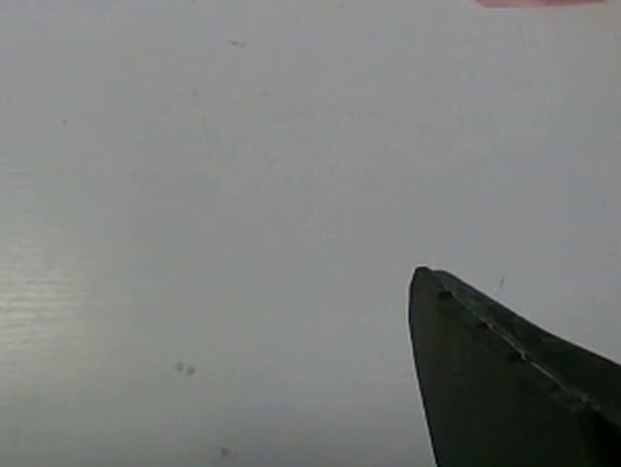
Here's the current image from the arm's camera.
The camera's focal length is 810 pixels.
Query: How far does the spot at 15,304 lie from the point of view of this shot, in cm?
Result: 34.7 cm
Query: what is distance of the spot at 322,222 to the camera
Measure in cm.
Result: 39.7 cm
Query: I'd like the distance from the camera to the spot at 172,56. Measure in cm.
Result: 38.9 cm
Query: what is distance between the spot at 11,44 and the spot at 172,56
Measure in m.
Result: 0.077 m
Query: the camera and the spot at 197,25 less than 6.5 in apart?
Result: no
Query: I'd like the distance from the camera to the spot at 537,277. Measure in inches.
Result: 16.8 in
